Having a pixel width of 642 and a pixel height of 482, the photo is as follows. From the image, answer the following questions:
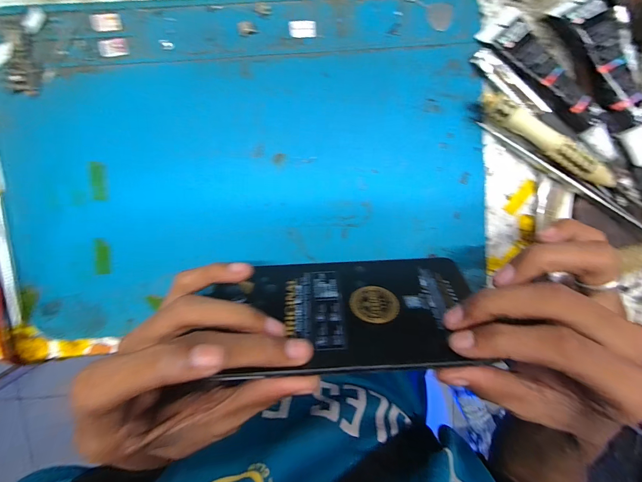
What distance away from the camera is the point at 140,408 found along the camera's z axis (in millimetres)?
125

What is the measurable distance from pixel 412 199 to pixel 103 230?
0.197 metres

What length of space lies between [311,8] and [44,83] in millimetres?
163

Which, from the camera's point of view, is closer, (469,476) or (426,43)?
(426,43)

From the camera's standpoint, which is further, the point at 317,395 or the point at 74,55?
the point at 317,395

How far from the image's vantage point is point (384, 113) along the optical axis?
18.8 centimetres

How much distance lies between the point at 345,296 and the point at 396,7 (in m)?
0.175

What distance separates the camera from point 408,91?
0.186 m

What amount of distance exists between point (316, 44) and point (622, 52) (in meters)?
0.180

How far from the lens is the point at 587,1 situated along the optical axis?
6.83 inches

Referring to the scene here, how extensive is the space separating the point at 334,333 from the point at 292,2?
0.190 m

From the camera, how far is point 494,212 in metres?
0.200

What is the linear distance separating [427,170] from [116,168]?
0.195 metres

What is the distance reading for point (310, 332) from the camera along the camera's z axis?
0.509 ft

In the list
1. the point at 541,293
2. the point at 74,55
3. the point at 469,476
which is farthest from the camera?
the point at 469,476

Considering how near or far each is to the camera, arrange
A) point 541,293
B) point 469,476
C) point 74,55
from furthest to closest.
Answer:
point 469,476 > point 74,55 > point 541,293

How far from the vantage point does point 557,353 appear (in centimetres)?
12.1

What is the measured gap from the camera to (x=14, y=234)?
0.609ft

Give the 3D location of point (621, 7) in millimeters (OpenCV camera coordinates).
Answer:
(172, -134, 174)

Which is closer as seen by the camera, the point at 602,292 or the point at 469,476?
the point at 602,292

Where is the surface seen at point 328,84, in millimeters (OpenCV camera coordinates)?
(5, -95, 183)

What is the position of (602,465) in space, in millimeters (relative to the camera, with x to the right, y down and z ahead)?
(1103, 880, 1183)

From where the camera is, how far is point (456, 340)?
14.1 centimetres
